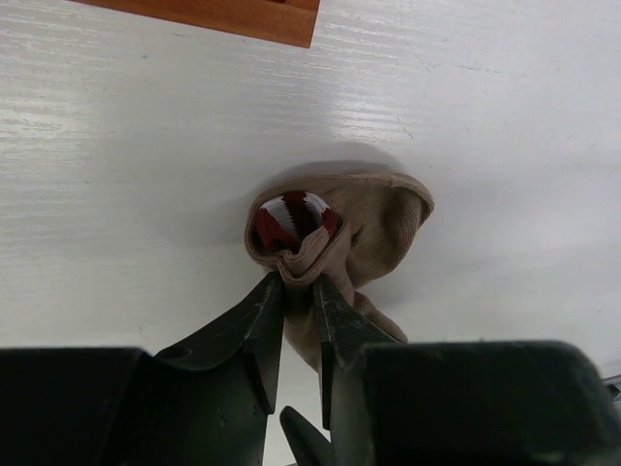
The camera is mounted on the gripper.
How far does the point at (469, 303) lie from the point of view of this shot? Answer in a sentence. It's about 248 millimeters away.
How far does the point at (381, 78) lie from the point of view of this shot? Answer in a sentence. It's about 136 millimeters away.
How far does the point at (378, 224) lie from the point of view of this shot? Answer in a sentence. It's about 168 millimeters away.
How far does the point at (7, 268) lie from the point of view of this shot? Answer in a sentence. It's about 136 millimeters away.
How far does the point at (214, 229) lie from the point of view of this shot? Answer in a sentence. It's about 154 millimeters away.
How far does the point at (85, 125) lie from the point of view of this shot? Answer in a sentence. It's about 116 millimeters away.
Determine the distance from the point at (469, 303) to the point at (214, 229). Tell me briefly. ~176 millimeters
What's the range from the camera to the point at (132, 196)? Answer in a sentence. It's about 134 millimeters away.
